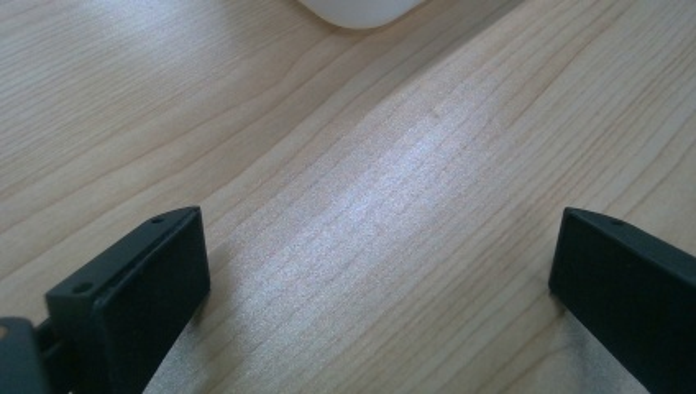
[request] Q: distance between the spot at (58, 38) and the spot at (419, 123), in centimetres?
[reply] Close to 14.7 cm.
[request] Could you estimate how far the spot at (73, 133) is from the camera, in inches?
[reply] Maybe 4.8 in.
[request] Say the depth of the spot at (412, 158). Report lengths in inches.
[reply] Maybe 4.6 in.
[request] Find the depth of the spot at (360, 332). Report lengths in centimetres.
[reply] The spot at (360, 332) sits about 9.3 cm away.
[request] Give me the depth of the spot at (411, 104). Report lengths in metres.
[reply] Close to 0.126 m.
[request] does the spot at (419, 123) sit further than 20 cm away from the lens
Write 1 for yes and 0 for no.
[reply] 0
